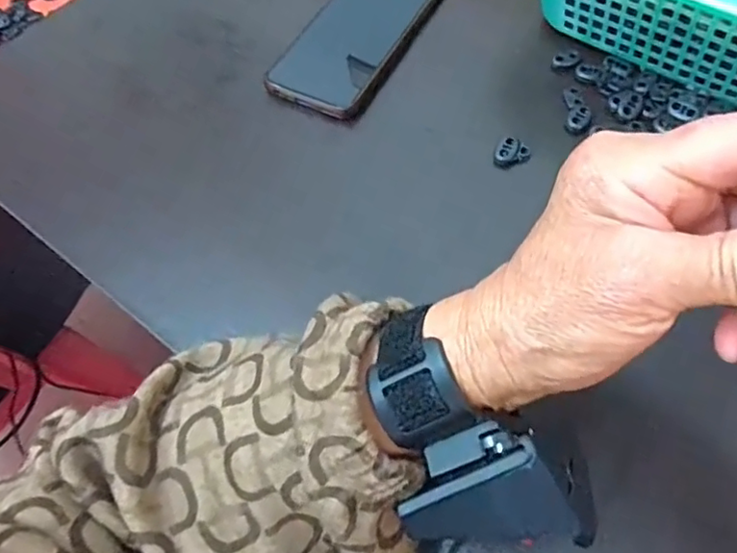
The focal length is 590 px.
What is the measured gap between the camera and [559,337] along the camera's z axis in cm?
19.0

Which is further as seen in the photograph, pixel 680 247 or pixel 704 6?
pixel 704 6

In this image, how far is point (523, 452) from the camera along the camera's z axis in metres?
0.216

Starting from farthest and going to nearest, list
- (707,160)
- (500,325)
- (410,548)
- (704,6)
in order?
(704,6) → (410,548) → (500,325) → (707,160)

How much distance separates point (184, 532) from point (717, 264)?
0.749ft

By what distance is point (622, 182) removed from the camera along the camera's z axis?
0.581 ft

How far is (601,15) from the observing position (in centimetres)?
35.7

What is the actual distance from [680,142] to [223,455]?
0.691 feet

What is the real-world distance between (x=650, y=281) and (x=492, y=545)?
0.581 feet

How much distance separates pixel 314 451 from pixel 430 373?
5.4 centimetres

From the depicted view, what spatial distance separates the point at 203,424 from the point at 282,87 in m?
0.247

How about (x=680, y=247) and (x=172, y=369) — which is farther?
(x=172, y=369)

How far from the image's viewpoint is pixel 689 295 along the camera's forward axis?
0.558 ft

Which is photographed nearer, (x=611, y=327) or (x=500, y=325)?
(x=611, y=327)

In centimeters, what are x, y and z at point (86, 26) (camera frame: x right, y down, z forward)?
(-21.9, -19.8, 47.2)

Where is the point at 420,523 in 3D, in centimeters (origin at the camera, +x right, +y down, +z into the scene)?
(2.3, 9.8, 25.3)

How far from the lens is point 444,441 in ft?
0.790

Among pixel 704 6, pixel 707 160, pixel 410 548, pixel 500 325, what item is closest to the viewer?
pixel 707 160

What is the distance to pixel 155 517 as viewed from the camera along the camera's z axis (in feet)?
0.873

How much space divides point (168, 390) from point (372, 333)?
0.111 metres

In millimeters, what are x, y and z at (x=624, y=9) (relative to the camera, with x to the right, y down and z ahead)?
(162, -168, 338)

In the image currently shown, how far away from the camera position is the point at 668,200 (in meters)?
0.174

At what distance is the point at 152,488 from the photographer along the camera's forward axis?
0.273 meters
